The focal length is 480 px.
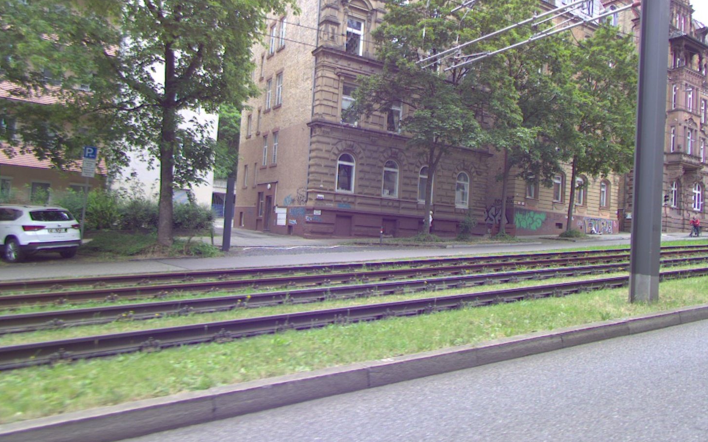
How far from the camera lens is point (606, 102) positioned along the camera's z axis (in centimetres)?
2900

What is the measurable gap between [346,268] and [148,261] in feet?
21.0

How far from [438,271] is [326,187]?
15.2 meters

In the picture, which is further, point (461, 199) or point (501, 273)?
point (461, 199)

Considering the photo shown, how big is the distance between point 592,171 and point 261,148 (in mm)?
25387

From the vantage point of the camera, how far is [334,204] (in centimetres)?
2559

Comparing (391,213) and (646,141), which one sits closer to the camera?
(646,141)

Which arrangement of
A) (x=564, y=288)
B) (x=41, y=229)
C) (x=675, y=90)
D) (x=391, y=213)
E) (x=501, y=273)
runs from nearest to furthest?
(x=564, y=288) < (x=501, y=273) < (x=41, y=229) < (x=391, y=213) < (x=675, y=90)

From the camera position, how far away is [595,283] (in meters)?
8.71

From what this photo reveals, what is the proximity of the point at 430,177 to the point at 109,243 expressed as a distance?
62.3 feet

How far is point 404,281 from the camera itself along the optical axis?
8619 mm

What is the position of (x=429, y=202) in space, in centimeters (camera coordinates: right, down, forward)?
(455, -108, 2924)

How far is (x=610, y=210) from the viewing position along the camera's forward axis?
39.4 meters

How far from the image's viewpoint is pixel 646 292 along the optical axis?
7614 millimetres

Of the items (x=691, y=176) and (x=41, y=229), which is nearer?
(x=41, y=229)

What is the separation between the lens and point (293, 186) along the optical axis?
2720cm

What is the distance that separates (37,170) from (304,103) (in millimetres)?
13541

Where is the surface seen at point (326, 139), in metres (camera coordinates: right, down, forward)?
(-1.44, -4.16, 25.40)

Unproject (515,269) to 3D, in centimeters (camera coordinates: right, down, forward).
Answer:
(346, 100, 1049)

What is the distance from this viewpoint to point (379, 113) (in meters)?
27.1

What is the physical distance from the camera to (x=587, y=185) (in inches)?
1485

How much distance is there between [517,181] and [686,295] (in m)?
26.9

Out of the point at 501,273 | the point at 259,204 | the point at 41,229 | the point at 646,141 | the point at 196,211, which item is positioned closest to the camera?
the point at 646,141
